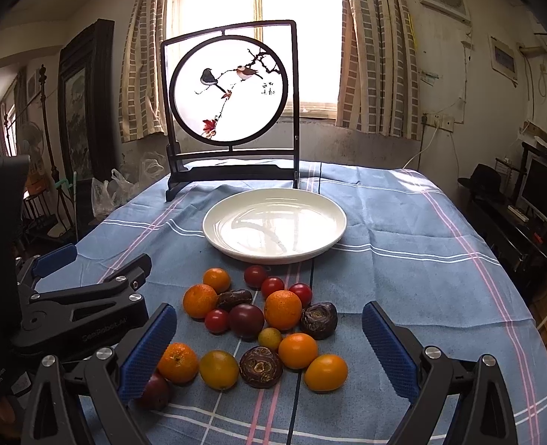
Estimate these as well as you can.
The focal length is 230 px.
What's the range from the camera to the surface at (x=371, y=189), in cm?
Around 60.2 centimeters
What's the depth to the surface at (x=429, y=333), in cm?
Around 21.1 centimeters
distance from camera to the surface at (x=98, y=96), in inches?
Around 41.6 inches
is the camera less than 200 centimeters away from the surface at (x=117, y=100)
Yes
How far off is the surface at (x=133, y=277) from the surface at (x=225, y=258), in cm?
Around 22.8 centimeters
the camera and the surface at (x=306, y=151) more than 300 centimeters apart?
No
